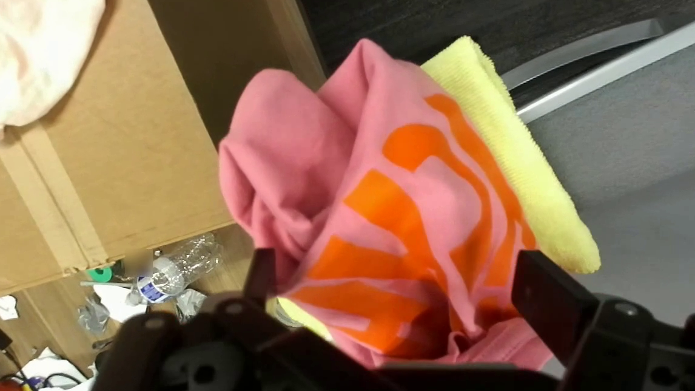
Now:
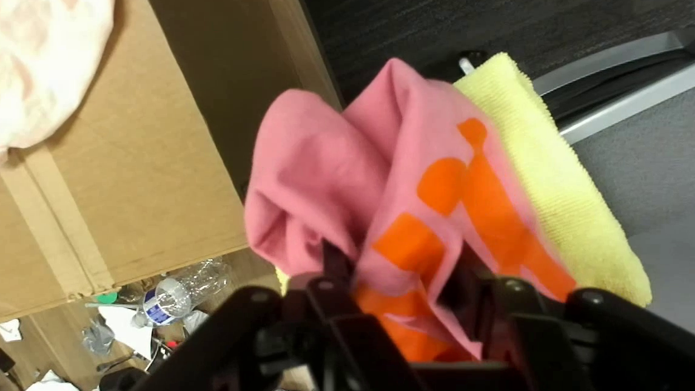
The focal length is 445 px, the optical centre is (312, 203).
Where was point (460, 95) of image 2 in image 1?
[426, 75]
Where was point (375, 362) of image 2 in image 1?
on the gripper
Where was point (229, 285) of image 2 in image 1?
[221, 264]
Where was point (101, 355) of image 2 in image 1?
[97, 333]
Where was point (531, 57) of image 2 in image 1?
[522, 43]
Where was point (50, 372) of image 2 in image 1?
[46, 349]
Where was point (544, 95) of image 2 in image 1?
[529, 80]
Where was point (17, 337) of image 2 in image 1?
[13, 315]
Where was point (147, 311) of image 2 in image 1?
[141, 289]
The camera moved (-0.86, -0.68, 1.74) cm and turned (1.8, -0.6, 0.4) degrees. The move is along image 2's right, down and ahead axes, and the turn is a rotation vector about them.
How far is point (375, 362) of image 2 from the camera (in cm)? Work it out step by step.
Match in image 1: it moves with the camera, so can't triangulate
Depth by eye ≈ 8.8 cm
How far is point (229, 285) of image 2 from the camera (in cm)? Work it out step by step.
Match in image 1: (221, 264)
Lens distortion: small
Corrected for the turn = (221, 264) rotated by (-1.8, 0.6, -0.4) degrees = (226, 279)
Parallax in y = 279 - 285 = -6 px, too small to triangulate
Depth by eye ≈ 70.2 cm
